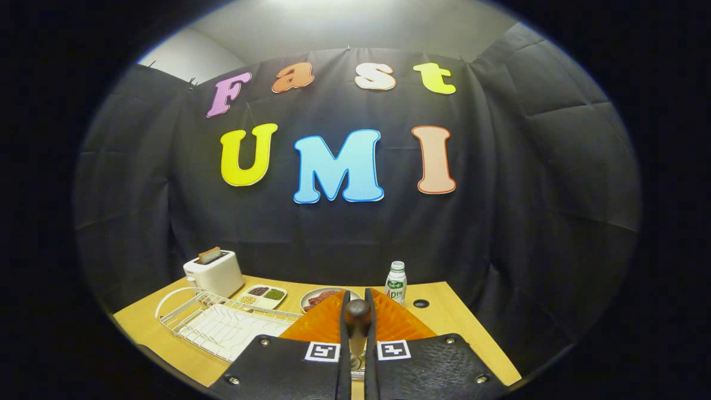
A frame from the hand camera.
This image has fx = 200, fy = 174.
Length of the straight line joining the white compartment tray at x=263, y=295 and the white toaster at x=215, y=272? 195mm
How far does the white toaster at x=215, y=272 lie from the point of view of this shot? 462mm
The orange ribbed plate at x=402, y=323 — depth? 78mm
